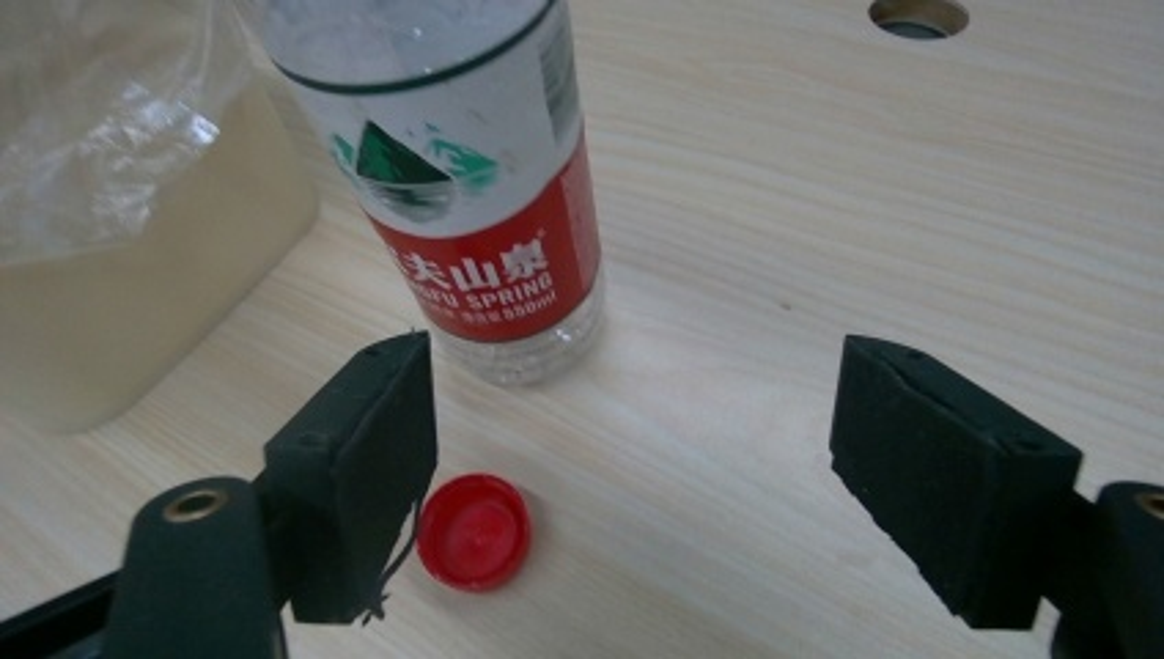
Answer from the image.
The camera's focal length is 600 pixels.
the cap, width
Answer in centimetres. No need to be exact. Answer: 3 cm
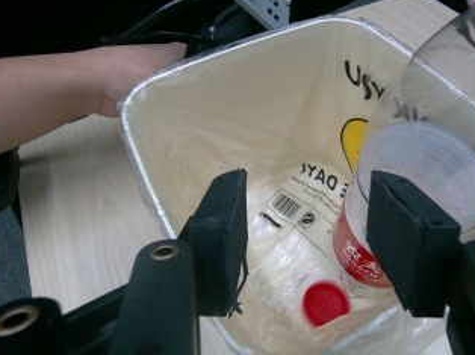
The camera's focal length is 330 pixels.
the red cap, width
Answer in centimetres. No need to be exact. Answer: 3 cm
